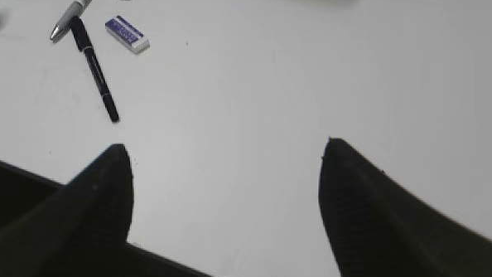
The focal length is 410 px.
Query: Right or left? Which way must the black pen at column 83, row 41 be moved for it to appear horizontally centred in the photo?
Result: right
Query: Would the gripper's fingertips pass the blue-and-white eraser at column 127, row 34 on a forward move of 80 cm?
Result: yes
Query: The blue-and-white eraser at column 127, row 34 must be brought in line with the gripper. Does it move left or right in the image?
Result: right
